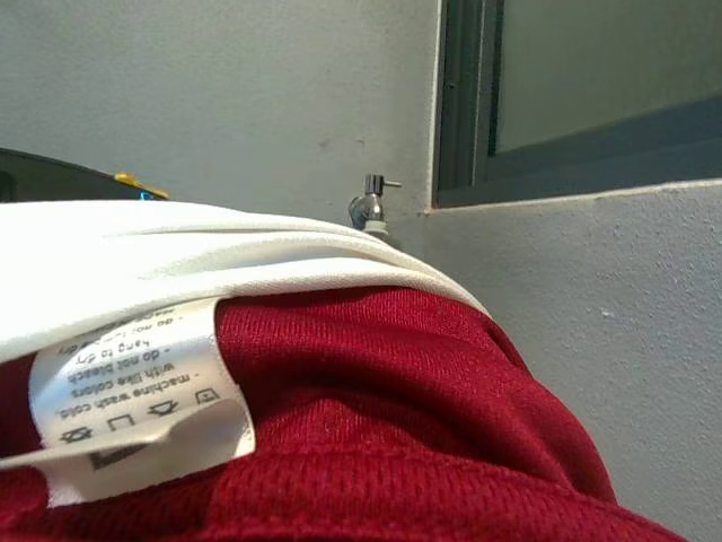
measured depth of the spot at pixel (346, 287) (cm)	9
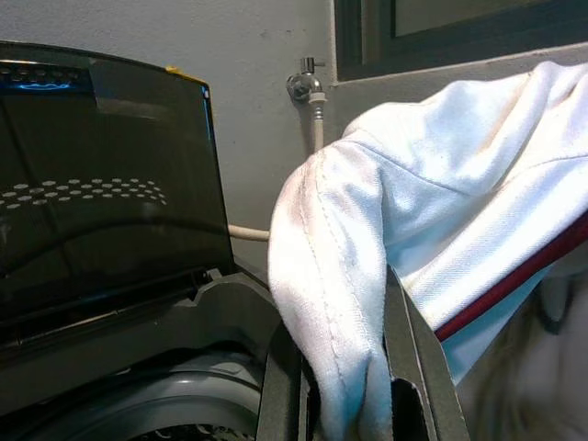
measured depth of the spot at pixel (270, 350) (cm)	8
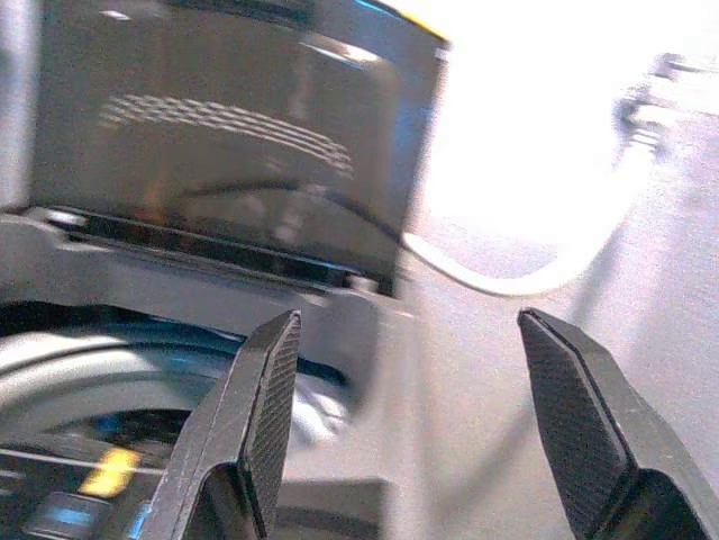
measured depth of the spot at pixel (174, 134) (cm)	49
